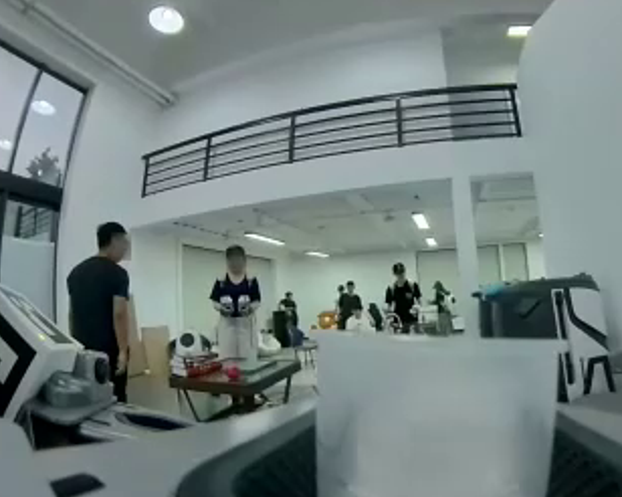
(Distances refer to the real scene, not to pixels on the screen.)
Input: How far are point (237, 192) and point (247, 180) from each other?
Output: It's about 0.8 ft.
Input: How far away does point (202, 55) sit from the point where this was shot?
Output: The depth is 17.0 ft.
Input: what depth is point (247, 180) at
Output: About 15.3 ft.
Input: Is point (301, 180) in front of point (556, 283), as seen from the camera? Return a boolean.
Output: false
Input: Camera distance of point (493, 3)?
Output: Maybe 10.1 ft.
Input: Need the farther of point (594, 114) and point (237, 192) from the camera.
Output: Point (237, 192).
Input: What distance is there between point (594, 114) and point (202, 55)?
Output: The distance is about 19.5 ft.
